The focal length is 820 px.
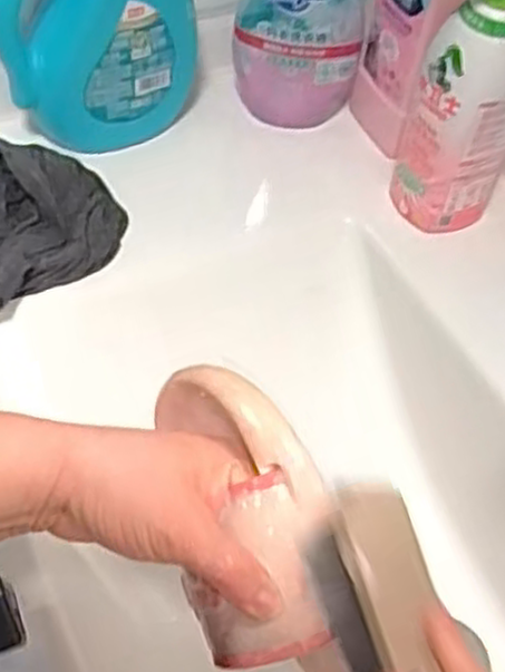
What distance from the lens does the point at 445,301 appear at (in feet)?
2.170

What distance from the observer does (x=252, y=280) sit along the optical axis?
67.5 centimetres

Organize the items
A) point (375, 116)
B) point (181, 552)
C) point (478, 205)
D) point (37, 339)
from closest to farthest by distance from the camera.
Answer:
1. point (181, 552)
2. point (37, 339)
3. point (478, 205)
4. point (375, 116)

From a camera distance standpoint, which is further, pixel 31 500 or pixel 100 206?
pixel 100 206

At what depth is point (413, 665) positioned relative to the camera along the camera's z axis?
0.336m

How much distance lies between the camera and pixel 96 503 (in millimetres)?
330

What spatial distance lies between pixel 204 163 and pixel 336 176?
0.110 meters

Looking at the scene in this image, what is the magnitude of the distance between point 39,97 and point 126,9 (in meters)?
0.091

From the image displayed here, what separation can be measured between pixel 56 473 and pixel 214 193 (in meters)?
0.413

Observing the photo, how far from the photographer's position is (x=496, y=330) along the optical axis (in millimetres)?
653

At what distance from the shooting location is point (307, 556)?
353 mm

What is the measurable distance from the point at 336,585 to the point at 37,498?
0.134 meters

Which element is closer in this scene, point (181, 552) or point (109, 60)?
point (181, 552)

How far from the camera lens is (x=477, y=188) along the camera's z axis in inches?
24.58

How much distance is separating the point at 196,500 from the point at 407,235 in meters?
0.379

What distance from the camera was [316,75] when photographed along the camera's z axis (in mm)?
683

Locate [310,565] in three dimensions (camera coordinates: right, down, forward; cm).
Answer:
(2.5, 10.0, 35.3)

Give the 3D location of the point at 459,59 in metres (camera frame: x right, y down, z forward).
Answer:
(0.135, -0.179, 0.555)

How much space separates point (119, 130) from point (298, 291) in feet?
0.622

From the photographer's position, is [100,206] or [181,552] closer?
[181,552]

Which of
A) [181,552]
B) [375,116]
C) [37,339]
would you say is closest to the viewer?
[181,552]

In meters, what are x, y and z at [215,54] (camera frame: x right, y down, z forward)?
(-0.032, -0.245, 0.740)

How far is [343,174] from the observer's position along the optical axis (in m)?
0.690
